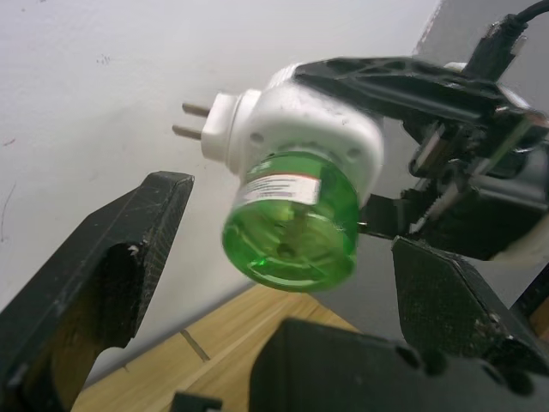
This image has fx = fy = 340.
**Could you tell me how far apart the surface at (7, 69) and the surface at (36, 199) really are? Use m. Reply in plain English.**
The actual distance between the surface at (7, 69) and the surface at (36, 199) is close to 0.084 meters.

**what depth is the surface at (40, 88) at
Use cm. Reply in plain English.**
The distance from the camera to the surface at (40, 88) is 20.9 centimeters.

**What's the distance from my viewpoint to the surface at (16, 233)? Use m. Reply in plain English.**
Measured from the camera, the surface at (16, 233) is 0.228 meters away.

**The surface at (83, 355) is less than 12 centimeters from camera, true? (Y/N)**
Y

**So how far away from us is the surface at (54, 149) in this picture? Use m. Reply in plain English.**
Relative to the camera, the surface at (54, 149) sits at a depth of 0.227 meters.

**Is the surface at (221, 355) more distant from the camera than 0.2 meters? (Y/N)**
Y

